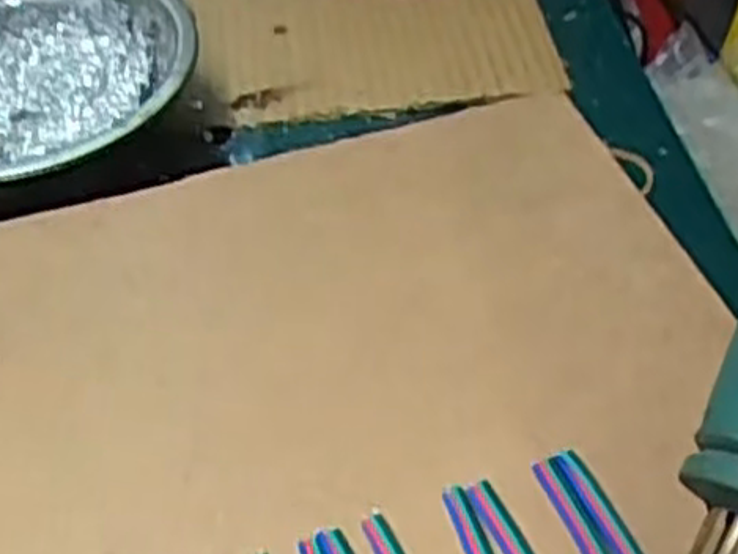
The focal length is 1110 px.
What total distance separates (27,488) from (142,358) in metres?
0.047

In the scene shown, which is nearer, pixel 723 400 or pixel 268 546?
pixel 723 400

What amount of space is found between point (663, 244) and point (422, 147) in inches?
3.36

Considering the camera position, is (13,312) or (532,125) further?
(532,125)

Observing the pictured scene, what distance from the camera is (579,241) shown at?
1.072 feet

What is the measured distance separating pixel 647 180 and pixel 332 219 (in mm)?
132

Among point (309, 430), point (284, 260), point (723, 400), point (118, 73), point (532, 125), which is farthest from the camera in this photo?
point (118, 73)

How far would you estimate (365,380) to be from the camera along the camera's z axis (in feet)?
0.985

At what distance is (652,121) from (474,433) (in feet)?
0.666

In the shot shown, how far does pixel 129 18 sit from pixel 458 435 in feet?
0.764

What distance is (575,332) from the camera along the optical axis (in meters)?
0.302

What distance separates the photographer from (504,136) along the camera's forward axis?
35.7cm

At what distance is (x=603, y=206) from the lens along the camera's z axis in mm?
338

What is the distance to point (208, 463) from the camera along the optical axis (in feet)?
0.925

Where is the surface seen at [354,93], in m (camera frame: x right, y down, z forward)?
(-0.005, -0.072, 0.443)

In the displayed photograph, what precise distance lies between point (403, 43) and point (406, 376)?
0.209m

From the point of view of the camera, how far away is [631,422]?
279mm

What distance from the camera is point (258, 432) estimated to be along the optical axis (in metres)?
0.289

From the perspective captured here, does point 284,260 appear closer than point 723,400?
No

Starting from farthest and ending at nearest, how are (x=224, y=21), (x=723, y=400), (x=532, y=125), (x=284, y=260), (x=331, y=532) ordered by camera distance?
(x=224, y=21)
(x=532, y=125)
(x=284, y=260)
(x=331, y=532)
(x=723, y=400)

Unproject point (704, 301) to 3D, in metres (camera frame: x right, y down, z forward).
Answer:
(0.093, 0.007, 0.305)

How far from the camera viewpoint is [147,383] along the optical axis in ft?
0.972

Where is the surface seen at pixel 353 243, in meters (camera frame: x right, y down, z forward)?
(-0.004, -0.010, 0.338)
